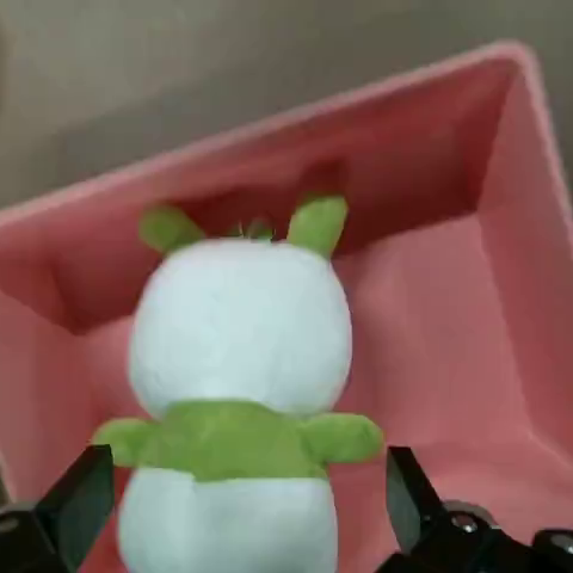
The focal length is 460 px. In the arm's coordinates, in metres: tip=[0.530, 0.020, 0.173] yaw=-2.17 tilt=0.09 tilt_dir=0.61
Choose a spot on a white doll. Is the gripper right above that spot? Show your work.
White doll: pixel (241, 351)
Where the gripper would land: (269, 403)
Gap right in the picture ≈ -0.012 m
Gap up in the picture ≈ 0.022 m
Picture right, in the arm's axes = (cos(yaw), sin(yaw)) = (cos(-2.17), sin(-2.17)) = (-0.564, -0.826)
Picture up, in the arm's axes = (-sin(yaw), cos(yaw)) = (0.826, -0.564)
Move = gap right * picture right + gap up * picture up = -0.012 * (-0.564, -0.826) + 0.022 * (0.826, -0.564) = (0.025, -0.002) m
New position = tip + move = (0.530, 0.020) + (0.025, -0.002) = (0.555, 0.018) m
Distance to move = sqrt(0.025^2 + (-0.002)^2) = 0.025 m
Lined up (within 0.02 m)? 0.025 >= 0.02, so no
